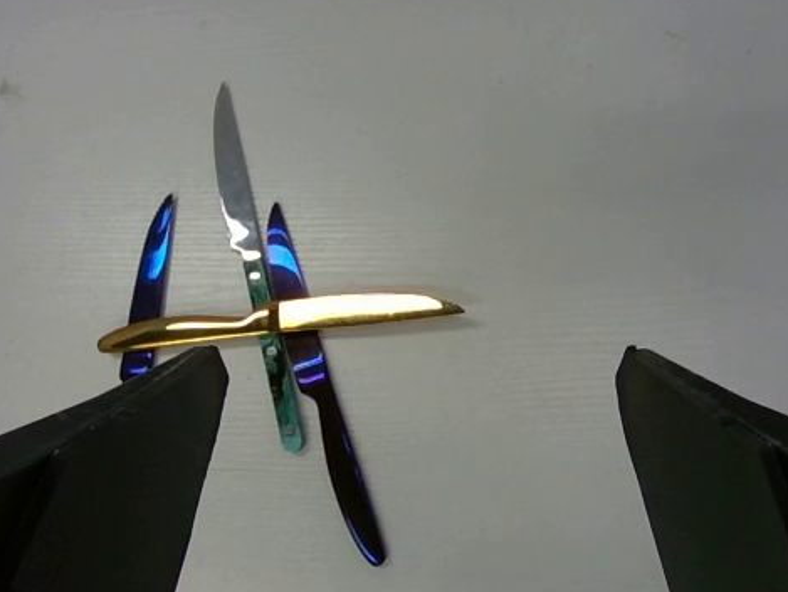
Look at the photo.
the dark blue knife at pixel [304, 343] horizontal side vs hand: Left.
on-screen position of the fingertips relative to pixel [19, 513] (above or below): Above.
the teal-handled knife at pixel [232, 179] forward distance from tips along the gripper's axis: 0.228 metres.
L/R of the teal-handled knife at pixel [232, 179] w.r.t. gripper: Left.
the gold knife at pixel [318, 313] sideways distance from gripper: Left 0.057 metres.
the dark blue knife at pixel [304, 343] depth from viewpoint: 0.380 metres.
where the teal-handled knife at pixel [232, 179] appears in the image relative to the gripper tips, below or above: Above.
